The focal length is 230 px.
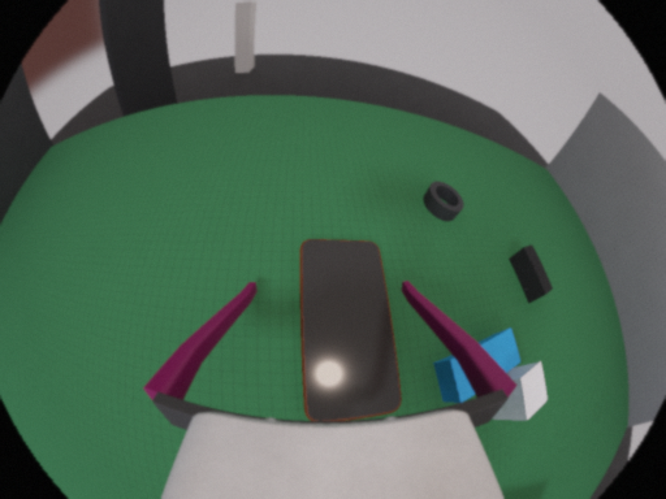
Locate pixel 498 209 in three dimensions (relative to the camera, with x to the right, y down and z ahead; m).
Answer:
(0.254, -0.061, 0.278)

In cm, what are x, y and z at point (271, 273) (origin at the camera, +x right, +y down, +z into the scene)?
(-4.9, 1.9, 17.3)

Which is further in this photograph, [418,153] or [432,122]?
[432,122]

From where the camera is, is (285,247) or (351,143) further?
(351,143)

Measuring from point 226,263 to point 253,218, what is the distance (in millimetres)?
49

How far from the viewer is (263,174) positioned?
22.8cm

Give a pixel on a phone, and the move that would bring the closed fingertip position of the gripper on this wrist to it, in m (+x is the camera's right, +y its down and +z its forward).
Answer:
(346,332), offset (0.012, 0.030, -0.009)

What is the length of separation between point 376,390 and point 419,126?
0.43 meters

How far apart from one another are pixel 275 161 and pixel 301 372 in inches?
8.56

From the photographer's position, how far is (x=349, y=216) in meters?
0.22

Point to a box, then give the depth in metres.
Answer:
(531, 273), 0.194 metres

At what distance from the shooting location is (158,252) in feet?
0.53

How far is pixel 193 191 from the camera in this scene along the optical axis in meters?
0.20

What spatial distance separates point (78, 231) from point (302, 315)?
297mm

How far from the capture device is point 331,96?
1.83 metres

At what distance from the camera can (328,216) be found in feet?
0.69

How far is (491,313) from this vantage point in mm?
184

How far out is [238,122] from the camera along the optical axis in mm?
281

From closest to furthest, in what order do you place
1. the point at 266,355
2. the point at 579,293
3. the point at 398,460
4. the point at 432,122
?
the point at 398,460, the point at 266,355, the point at 579,293, the point at 432,122

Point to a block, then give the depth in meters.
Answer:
(454, 376), 0.128 meters
